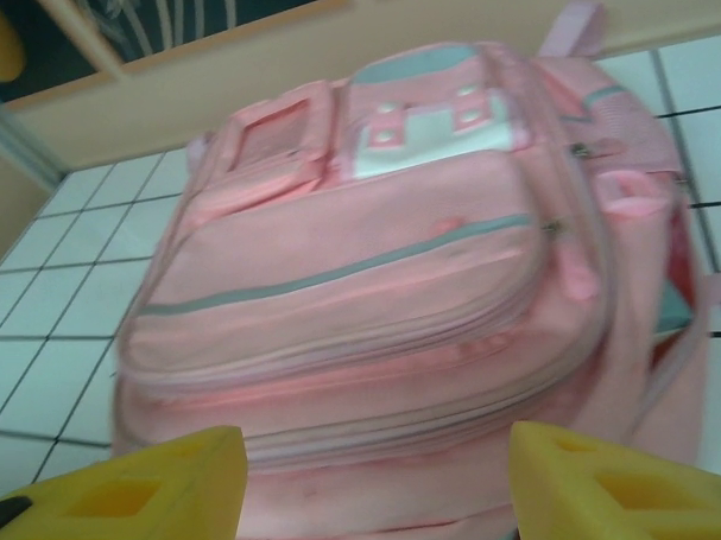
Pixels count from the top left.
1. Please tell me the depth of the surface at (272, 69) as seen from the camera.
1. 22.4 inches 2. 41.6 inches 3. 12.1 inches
1
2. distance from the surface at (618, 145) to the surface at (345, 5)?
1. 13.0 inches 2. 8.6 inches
1
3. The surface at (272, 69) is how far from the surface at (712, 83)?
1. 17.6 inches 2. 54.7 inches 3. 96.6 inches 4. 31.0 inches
1
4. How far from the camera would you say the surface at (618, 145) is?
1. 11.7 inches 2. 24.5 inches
1
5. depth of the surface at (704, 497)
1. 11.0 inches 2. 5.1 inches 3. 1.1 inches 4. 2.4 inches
4
